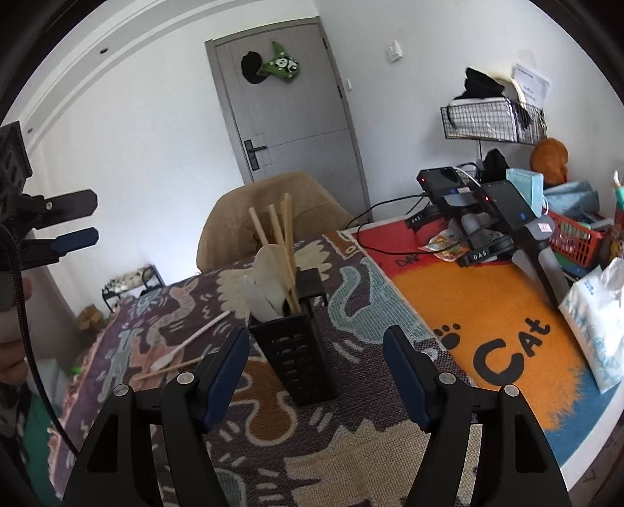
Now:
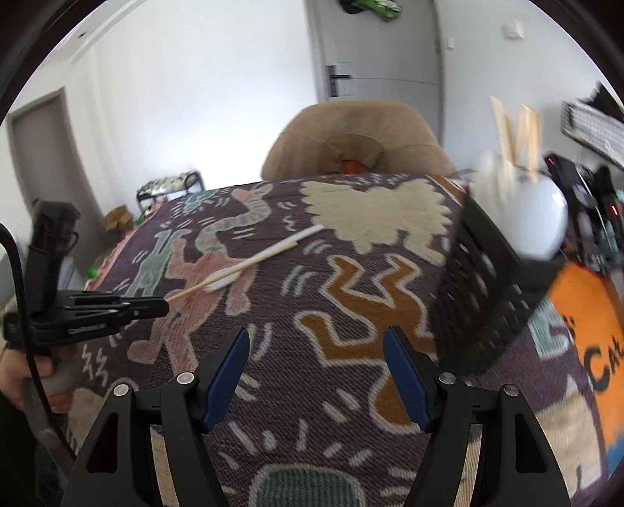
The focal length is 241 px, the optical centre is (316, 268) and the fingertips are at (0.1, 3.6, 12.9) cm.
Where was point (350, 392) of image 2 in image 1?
[234, 422]
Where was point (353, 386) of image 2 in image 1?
[236, 418]
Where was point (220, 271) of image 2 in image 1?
[162, 357]
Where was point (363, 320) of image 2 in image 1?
[244, 375]
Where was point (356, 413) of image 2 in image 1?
[238, 434]
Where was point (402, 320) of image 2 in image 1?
[270, 370]
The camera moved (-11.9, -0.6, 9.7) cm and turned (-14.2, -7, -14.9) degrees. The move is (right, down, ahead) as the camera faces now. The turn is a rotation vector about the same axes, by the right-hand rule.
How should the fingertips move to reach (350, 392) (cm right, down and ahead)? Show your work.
Same point in image 1: (234, 422)
Lens distortion: too large to triangulate
Depth by eye ~ 16.2 cm
Right of the camera ~ 2.5 cm
Down from the camera ~ 9.2 cm
From the fingertips = (right, down, depth) - fingertips = (2.5, 9.2, 16.2) - (0.1, 3.6, 12.9) = (2.4, 5.6, 3.3) cm
If I closed now, would that point be between the fingertips? no
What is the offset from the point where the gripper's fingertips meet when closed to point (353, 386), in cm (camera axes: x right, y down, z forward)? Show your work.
Same point in image 1: (236, 418)
Lens distortion: too large to triangulate
Depth by eye ~ 16.4 cm
Right of the camera ~ 2.8 cm
Down from the camera ~ 8.9 cm
From the fingertips = (right, down, depth) - fingertips = (2.8, 8.9, 16.4) - (0.1, 3.6, 12.9) = (2.7, 5.3, 3.5) cm
If I closed now, would that point be between the fingertips? no
